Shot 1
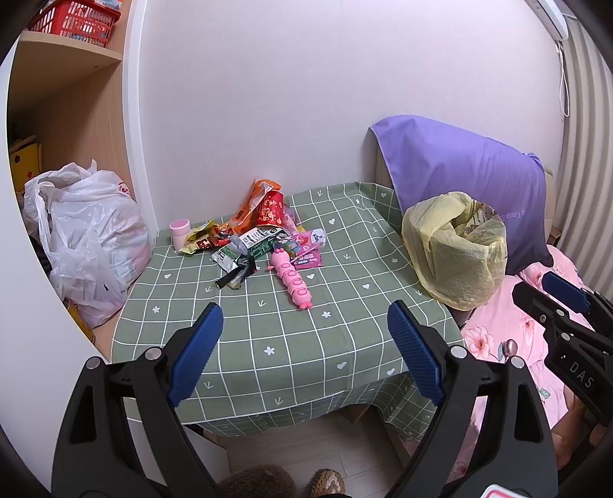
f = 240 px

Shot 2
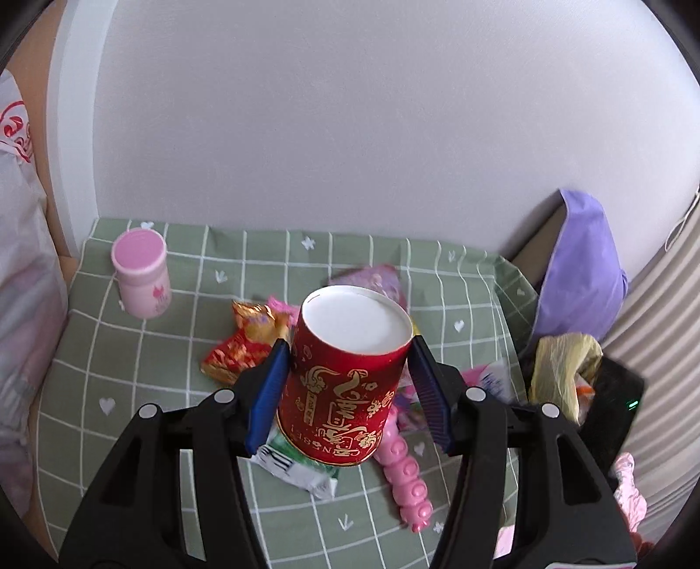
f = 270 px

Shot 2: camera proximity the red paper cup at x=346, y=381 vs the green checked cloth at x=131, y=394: the red paper cup
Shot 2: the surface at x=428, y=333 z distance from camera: 33 cm
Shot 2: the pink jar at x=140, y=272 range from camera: 16 cm
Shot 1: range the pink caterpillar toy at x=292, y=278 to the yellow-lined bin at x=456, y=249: 30 cm
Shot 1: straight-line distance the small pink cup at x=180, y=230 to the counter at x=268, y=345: 33 cm
